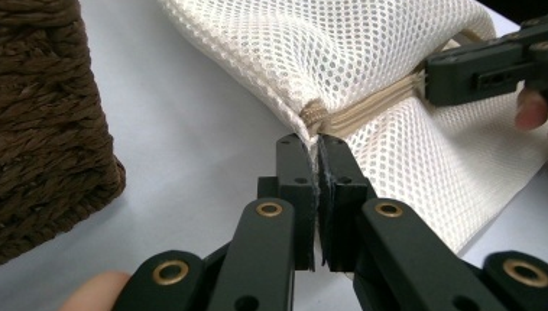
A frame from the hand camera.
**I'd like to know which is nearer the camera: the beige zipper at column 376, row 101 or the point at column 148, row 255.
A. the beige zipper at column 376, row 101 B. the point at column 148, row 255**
B

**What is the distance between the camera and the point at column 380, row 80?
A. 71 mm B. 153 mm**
B

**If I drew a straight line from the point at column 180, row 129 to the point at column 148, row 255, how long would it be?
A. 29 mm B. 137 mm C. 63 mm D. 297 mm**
C

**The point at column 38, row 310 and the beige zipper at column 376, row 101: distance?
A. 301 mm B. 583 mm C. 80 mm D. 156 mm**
D

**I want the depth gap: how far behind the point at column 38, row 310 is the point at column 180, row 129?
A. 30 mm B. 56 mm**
B

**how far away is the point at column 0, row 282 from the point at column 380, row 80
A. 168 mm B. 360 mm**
A

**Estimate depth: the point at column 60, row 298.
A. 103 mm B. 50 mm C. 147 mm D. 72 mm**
A

